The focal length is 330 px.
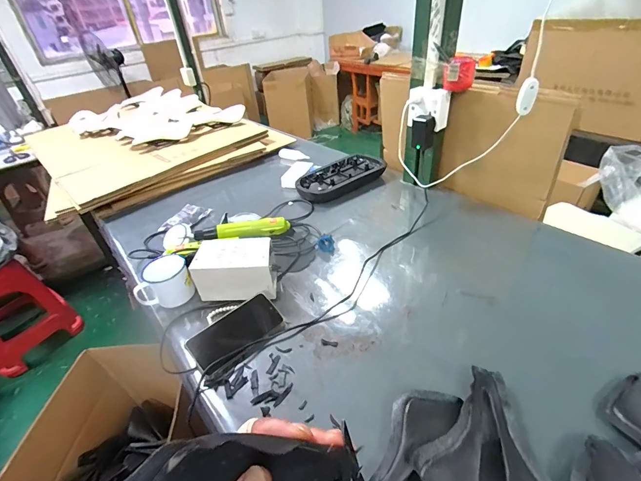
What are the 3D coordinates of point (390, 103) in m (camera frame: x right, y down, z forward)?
(0.215, -0.426, 1.061)

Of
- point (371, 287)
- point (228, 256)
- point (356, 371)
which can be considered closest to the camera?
point (356, 371)

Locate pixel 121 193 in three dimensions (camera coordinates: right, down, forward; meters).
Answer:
(-0.628, -0.147, 1.027)

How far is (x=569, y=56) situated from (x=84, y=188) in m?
2.530

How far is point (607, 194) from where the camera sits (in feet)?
5.877

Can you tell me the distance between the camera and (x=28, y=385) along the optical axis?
1528mm

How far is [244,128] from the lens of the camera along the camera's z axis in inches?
56.24

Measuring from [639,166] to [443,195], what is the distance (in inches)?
60.35

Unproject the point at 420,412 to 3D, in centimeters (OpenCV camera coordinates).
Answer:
(13.5, 23.5, 44.6)

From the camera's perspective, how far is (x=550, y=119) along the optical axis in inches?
27.38

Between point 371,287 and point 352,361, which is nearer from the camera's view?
point 352,361

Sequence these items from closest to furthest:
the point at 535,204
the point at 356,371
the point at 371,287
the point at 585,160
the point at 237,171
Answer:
1. the point at 356,371
2. the point at 371,287
3. the point at 535,204
4. the point at 237,171
5. the point at 585,160

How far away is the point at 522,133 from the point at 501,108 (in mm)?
73

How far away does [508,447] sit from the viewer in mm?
403

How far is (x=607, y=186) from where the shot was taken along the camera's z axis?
178.8 cm

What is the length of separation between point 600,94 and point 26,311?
3509 mm

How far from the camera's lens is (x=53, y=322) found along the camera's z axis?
1.652 meters

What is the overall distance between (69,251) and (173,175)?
5.176 ft

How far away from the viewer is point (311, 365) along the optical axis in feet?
1.786

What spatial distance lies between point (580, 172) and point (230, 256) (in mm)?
2124

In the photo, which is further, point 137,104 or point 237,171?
point 137,104

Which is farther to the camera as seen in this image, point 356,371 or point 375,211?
point 375,211

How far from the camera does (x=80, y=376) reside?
2.965 ft
